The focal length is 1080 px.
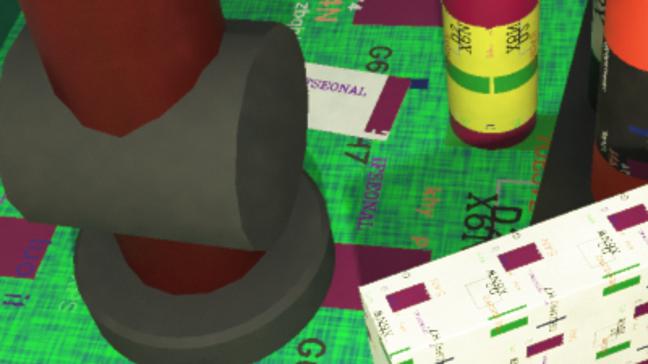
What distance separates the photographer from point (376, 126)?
0.659 metres

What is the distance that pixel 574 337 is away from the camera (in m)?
0.482

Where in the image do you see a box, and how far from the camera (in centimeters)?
(575, 301), 46.1 centimeters

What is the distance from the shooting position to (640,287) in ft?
1.541

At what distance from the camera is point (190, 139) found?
18.01 inches

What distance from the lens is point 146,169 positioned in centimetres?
46.5

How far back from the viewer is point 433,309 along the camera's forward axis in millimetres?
458

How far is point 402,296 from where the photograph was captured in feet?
1.523

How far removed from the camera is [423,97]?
26.42 inches
